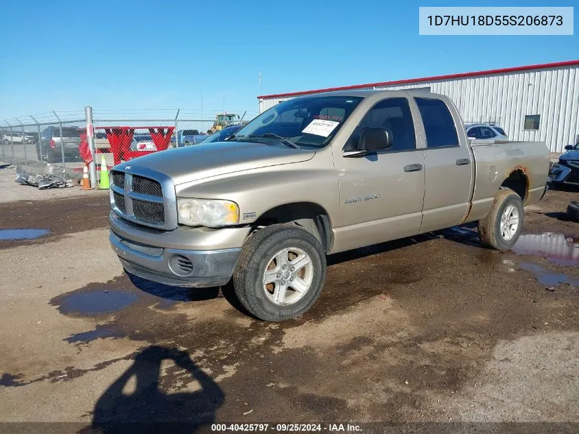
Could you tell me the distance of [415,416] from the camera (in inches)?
111

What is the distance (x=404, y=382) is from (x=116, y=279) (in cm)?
359

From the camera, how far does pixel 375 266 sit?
19.2ft

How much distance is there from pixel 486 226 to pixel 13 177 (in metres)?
16.6

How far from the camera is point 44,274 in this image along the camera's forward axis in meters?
5.65

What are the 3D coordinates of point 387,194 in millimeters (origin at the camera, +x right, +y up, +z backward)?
(971, 225, -4757)

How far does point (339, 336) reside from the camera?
12.8 ft

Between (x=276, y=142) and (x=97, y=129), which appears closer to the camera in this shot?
(x=276, y=142)

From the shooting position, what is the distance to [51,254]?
6.57 metres

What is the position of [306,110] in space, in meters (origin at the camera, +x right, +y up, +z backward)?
(0.18, 1.13, -5.03)

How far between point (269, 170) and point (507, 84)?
26.1m

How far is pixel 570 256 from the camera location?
20.3 ft

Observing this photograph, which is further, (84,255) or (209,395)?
(84,255)

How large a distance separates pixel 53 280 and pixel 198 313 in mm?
2090

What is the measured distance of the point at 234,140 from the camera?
201 inches

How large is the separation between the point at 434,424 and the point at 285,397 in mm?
907

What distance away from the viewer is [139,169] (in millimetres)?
4063

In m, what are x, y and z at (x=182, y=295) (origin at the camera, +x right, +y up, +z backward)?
(-1.10, -0.81, -4.96)

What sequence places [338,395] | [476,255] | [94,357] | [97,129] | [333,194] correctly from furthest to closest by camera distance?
[97,129], [476,255], [333,194], [94,357], [338,395]

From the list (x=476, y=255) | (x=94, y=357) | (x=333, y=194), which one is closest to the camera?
(x=94, y=357)

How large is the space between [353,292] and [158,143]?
12956mm

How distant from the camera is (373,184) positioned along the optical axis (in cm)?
462

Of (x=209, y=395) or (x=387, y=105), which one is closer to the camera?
(x=209, y=395)
